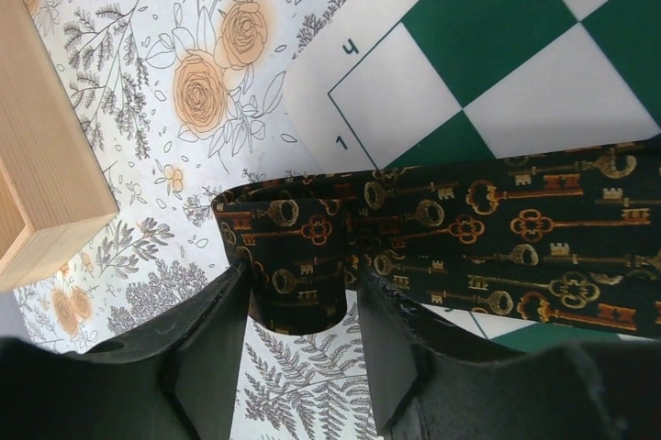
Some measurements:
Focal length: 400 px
the wooden box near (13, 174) separation from fingertips: 191 mm
